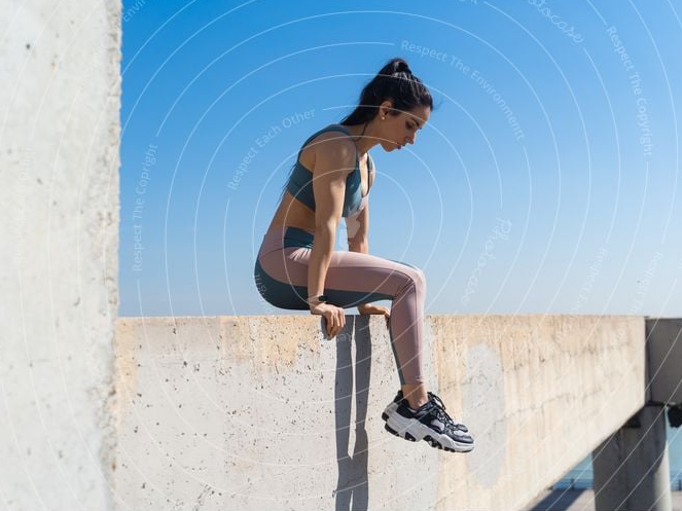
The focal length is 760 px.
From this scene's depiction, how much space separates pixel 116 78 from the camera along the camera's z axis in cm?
194

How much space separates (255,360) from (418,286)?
852 millimetres

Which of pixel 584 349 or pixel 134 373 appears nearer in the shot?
pixel 134 373

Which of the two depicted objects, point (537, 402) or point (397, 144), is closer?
point (397, 144)

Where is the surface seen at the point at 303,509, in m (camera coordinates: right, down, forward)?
(-0.14, 0.98, 2.90)

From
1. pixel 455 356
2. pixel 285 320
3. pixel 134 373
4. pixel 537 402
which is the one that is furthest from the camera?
pixel 537 402

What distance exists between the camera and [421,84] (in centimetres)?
330

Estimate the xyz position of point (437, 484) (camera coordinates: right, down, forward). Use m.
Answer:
(0.53, 1.26, 4.15)

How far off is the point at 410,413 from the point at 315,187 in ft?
3.30

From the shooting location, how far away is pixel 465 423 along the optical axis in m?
4.55

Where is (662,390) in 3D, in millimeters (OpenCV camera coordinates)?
(4779, 2000, 11196)

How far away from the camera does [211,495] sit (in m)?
2.42

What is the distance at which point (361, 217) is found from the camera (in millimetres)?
3605

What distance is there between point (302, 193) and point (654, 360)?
376 inches

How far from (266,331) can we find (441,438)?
897mm

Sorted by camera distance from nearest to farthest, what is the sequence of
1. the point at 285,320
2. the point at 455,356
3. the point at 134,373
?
the point at 134,373 → the point at 285,320 → the point at 455,356

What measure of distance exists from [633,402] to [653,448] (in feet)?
7.01

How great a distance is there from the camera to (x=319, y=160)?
9.99 feet

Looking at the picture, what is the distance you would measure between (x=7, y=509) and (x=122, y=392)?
449 mm

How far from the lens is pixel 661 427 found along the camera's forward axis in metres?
11.7

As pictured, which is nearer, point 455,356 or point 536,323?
point 455,356

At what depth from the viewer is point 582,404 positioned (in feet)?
24.5

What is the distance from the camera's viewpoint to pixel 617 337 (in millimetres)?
9374
